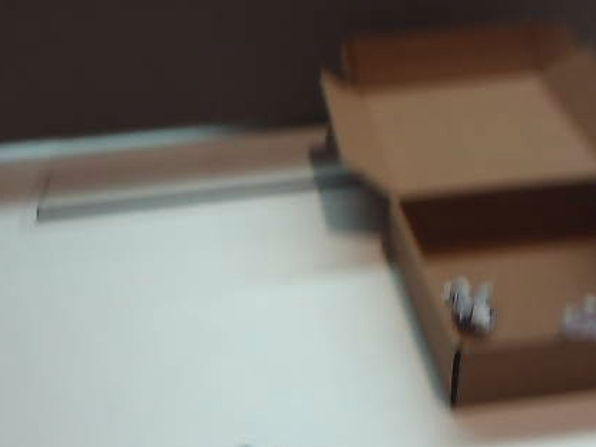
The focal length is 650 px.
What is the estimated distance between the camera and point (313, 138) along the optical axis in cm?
77.5

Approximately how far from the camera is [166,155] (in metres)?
0.762

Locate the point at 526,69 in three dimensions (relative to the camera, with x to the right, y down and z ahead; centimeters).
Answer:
(24.9, -16.8, 70.0)

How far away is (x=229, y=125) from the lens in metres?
0.789

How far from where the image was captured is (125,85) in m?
0.738

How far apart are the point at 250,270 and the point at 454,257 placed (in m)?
0.182

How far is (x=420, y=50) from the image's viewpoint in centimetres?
69.3

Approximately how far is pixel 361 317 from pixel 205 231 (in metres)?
0.193

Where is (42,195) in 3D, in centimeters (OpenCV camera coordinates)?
(-27.1, -3.0, 70.5)

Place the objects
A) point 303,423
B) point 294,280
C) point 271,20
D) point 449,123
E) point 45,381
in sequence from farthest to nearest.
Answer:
1. point 271,20
2. point 449,123
3. point 294,280
4. point 45,381
5. point 303,423

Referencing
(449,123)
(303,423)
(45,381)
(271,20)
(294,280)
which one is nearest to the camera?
(303,423)

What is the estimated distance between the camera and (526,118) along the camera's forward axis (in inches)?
24.96

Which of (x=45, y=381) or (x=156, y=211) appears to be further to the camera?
(x=156, y=211)

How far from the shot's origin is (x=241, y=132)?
80.0 cm

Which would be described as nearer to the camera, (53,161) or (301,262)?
(301,262)

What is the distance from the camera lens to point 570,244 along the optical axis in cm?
57.7

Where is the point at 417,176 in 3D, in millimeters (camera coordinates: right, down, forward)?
(106, -41, 573)

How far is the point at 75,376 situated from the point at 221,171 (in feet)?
0.992

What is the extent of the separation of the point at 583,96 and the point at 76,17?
521 millimetres

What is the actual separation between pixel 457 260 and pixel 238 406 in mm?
234

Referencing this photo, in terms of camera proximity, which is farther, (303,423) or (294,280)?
(294,280)

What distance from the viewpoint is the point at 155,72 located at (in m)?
0.732

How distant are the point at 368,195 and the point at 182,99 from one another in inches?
9.95
